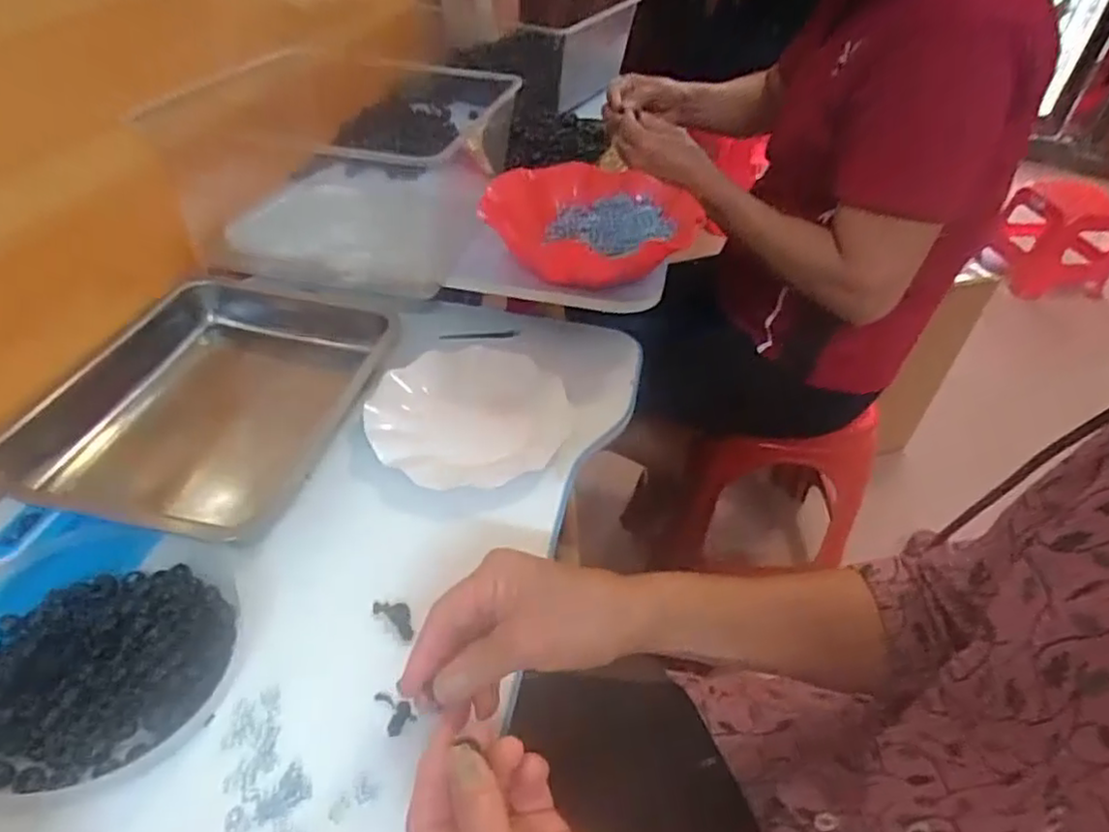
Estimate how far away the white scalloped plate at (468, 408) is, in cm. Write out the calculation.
Opposite edges: (363, 414), (574, 414)
True size ≈ 19.5 cm
Size in pixels = 574 − 363 = 211 px
Focal length ≈ 680 px
Depth = focal length × true size / size in pixels = 680 × 19.5 / 211 = 62.8 cm
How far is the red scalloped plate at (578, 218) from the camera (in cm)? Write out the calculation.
Opposite edges: (479, 210), (702, 225)
True size ≈ 24.1 cm
Size in pixels = √((702 − 479)² + (225 − 210)²) = 224 px
Depth = focal length × true size / size in pixels = 680 × 24.1 / 224 = 73.2 cm
